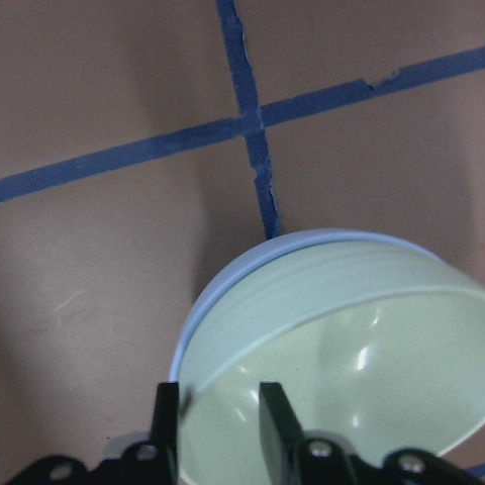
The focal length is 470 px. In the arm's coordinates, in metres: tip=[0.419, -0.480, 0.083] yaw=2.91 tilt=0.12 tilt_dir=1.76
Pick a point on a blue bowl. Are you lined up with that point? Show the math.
Blue bowl: pixel (223, 280)
Where the gripper would land: (200, 319)
Offset right in the picture ≈ 0.006 m
Offset up in the picture ≈ 0.034 m
Picture right, in the arm's axes = (cos(yaw), sin(yaw)) = (cos(2.91), sin(2.91)) = (-0.973, 0.230)
Picture up, in the arm's axes = (-sin(yaw), cos(yaw)) = (-0.230, -0.973)
Move = offset right * picture right + offset up * picture up = 0.006 * (-0.973, 0.230) + 0.034 * (-0.230, -0.973) = (-0.014, -0.032) m
Target = tip + move = (0.419, -0.480) + (-0.014, -0.032) = (0.405, -0.512) m
Length of the move = sqrt((-0.014)^2 + (-0.032)^2) = 0.035 m
Lined up (within 0.02 m)? 0.035 >= 0.02, so no
